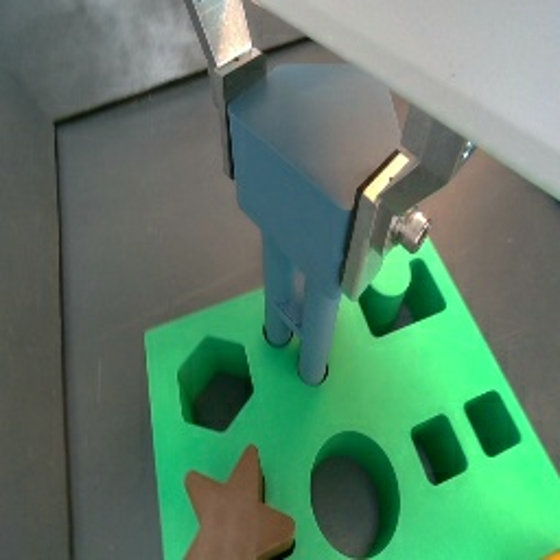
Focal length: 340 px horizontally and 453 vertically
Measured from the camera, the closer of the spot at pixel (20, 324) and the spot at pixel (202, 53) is the spot at pixel (20, 324).
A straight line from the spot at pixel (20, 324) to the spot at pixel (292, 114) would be 0.265 m long.
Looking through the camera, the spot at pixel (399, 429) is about 0.216 m away.
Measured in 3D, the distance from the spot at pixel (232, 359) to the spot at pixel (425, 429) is 0.145 m.
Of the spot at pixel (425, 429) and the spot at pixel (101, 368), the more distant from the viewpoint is the spot at pixel (101, 368).
